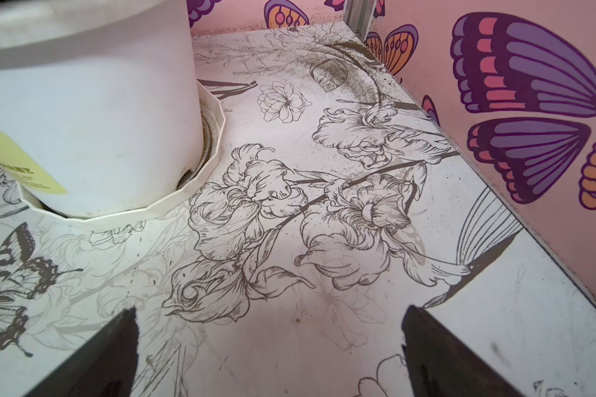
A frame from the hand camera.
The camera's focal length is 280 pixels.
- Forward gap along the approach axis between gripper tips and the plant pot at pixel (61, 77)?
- 0.06m
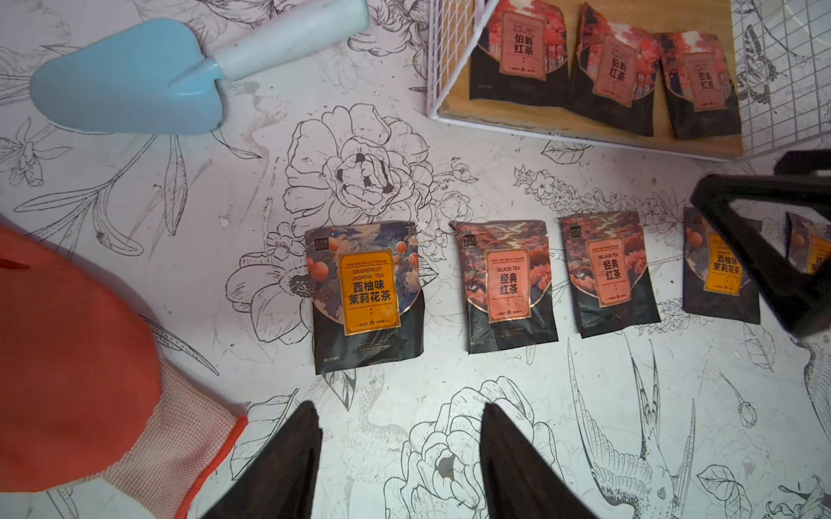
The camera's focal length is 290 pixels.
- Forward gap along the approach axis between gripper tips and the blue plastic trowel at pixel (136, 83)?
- 0.14m
